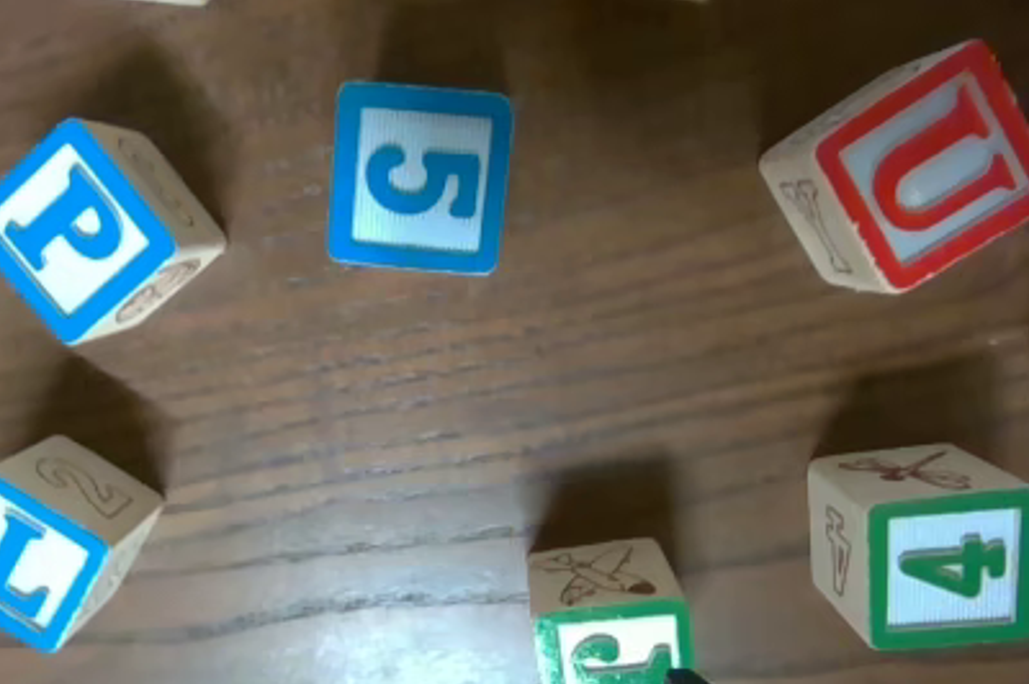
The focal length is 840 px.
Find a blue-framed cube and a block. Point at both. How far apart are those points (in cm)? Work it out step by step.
Blue-framed cube: at (423, 140), depth ≈ 14.1 cm
Block: at (909, 173), depth ≈ 13.6 cm
Offset in the image plane ≈ 8.0 cm
Depth offset = 14.1 − 13.6 = 0.5 cm
Straight-line distance = √(offset in the image plane² + depth offset²) = √(8.0² + 0.5²) = 8.0 cm
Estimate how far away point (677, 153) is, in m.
0.166
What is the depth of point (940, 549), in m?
0.152
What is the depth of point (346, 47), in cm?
16.6
